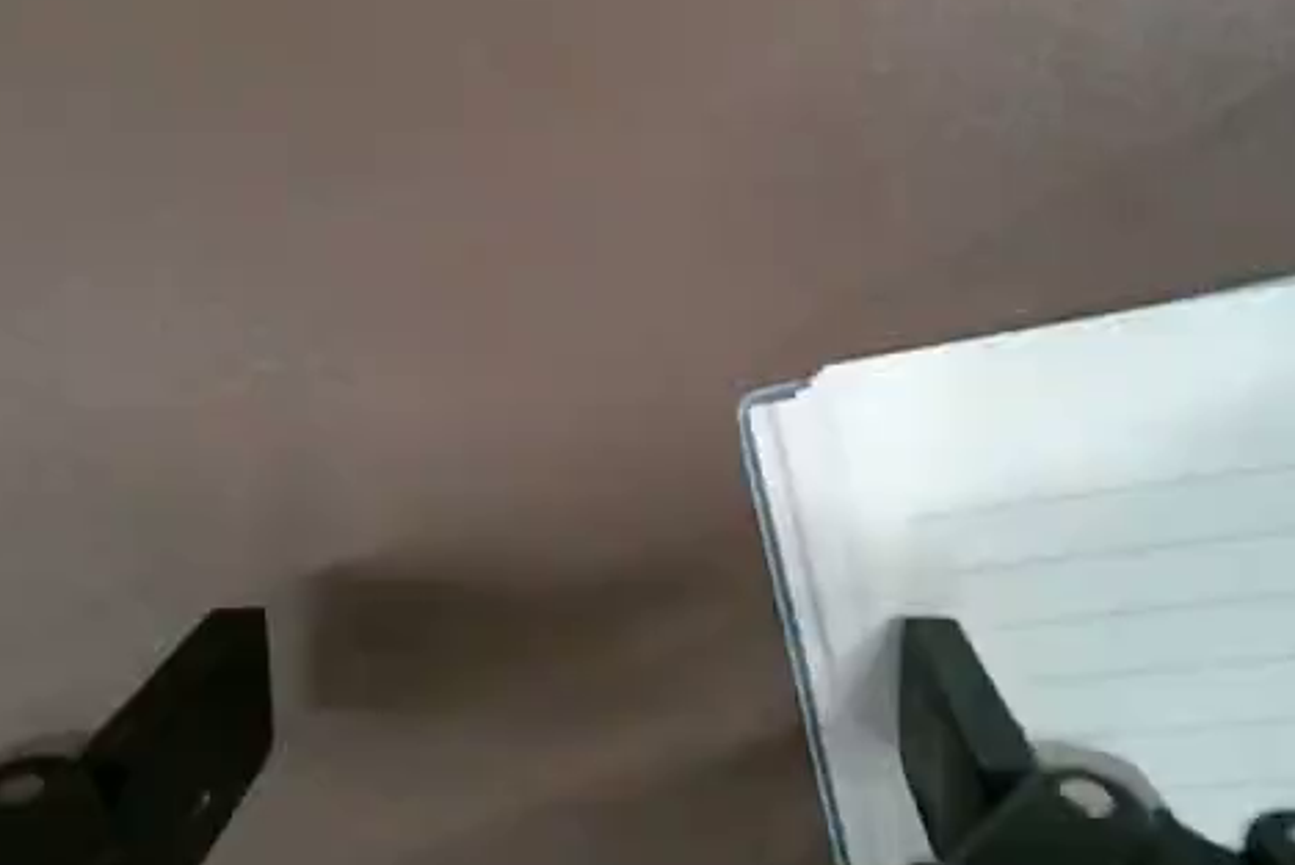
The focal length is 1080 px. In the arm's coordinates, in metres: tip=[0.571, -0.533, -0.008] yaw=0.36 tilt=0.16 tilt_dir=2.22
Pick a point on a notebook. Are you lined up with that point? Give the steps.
Notebook: pixel (1213, 526)
Spot straight below the gripper: (588, 628)
Gap right in the picture ≈ 0.083 m
Gap up in the picture ≈ 0.017 m
Picture right, in the arm's axes = (cos(yaw), sin(yaw)) = (cos(0.36), sin(0.36)) = (0.936, 0.352)
Picture up, in the arm's axes = (-sin(yaw), cos(yaw)) = (-0.352, 0.936)
Move = gap right × picture right + gap up × picture up = 0.083 × (0.936, 0.352) + 0.017 × (-0.352, 0.936) = (0.072, 0.045) m
Goal = tip + move = (0.571, -0.533) + (0.072, 0.045) = (0.643, -0.488) m
Distance to move = √(0.072² + 0.045²) = 0.085 m
Lined up (within 0.02 m)? 0.085 ≥ 0.02, so no
